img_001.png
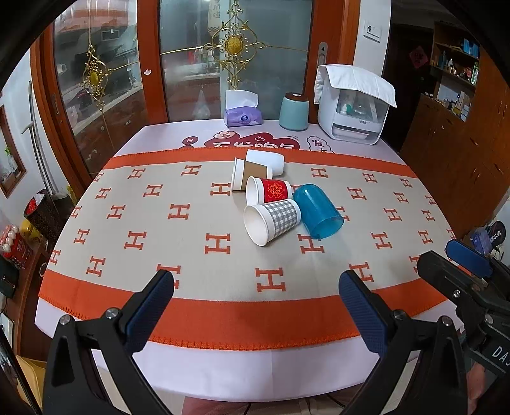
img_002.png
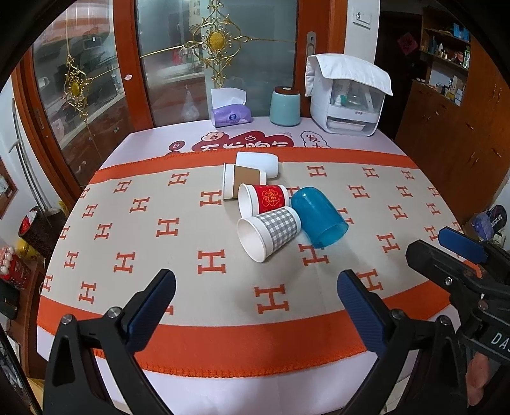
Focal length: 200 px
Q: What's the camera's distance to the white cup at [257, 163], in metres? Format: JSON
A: {"estimate_m": 0.406}
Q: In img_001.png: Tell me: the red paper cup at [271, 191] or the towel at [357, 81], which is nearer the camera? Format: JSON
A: {"estimate": "red paper cup"}
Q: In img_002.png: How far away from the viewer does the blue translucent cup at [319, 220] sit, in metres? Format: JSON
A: {"estimate_m": 0.302}
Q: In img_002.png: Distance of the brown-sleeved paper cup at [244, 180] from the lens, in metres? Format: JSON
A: {"estimate_m": 0.363}
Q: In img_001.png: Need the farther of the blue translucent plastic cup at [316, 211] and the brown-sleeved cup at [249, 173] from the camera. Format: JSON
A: {"estimate": "brown-sleeved cup"}
